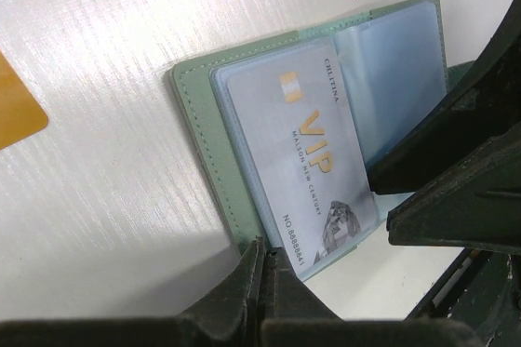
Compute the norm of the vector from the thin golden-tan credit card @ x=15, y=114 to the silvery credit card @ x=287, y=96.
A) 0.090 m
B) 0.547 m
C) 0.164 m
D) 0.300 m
A)
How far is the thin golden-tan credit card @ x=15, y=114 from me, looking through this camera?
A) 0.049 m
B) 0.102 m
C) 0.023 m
B)
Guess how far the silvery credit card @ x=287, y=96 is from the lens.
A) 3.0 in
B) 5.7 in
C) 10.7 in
B)
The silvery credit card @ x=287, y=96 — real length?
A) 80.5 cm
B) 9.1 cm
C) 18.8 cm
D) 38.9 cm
B)
